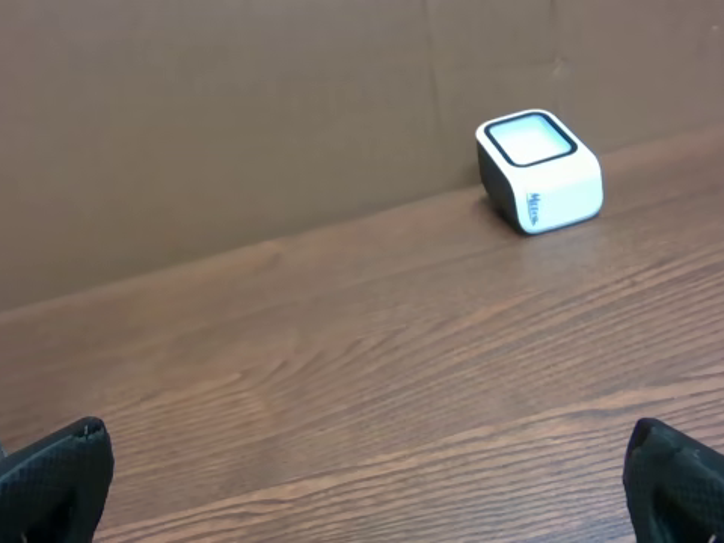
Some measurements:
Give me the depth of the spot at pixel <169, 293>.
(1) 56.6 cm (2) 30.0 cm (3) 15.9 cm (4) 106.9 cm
1
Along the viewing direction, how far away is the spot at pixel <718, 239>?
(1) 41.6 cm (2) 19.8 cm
1
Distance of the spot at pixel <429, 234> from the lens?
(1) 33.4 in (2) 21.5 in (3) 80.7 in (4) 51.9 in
2
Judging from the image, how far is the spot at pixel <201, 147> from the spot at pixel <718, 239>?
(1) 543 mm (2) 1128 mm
1
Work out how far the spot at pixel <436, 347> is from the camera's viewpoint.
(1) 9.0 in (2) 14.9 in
2
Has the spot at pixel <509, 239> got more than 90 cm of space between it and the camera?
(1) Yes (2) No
2
